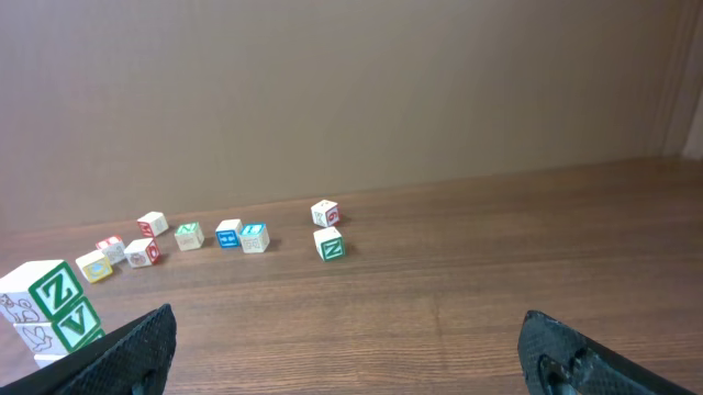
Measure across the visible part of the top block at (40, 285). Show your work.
True size ≈ 3.9 cm
Opposite edges: (39, 261), (42, 322)
Apparent size = √((42 - 39)² + (322 - 261)²) = 61 px
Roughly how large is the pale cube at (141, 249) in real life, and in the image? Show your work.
True size ≈ 3.9 cm
Opposite edges: (138, 239), (146, 265)
Apparent size = √((146 - 138)² + (265 - 239)²) = 27 px
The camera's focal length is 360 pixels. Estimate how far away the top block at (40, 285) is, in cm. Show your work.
Distance from the camera = focal length · true size / apparent size = 360 · 3.9 / 61 = 23.0 cm
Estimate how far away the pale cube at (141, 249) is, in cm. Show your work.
Distance from the camera = focal length · true size / apparent size = 360 · 3.9 / 27 = 52.0 cm
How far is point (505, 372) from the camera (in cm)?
28.5
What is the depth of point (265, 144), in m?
0.61
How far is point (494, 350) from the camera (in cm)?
30.6
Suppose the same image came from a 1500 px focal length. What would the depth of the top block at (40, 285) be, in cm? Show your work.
Distance from the camera = focal length · true size / apparent size = 1500 · 3.9 / 61 = 95.9 cm
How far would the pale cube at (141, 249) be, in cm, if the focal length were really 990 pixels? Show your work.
Distance from the camera = focal length · true size / apparent size = 990 · 3.9 / 27 = 143.0 cm
